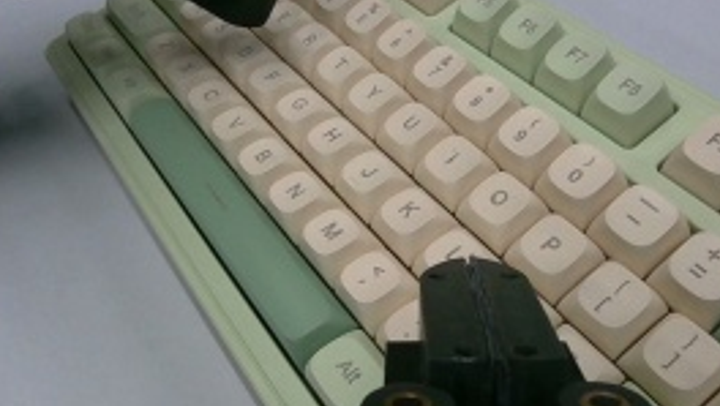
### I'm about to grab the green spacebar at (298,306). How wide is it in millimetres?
Around 17 mm, I'd say.

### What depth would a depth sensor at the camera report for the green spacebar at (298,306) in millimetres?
The camera is 148 mm from the green spacebar at (298,306).

